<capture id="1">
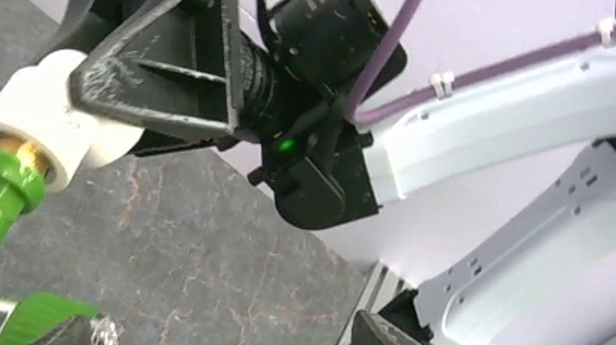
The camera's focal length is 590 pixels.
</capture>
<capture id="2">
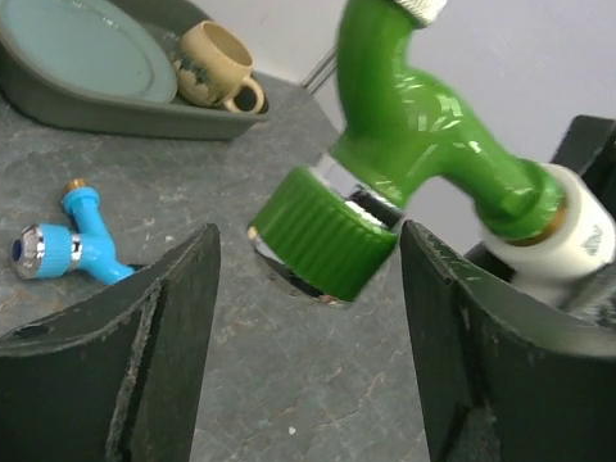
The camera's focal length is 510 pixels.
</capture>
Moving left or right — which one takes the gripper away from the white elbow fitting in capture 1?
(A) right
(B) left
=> (A) right
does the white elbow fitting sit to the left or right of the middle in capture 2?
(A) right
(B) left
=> (A) right
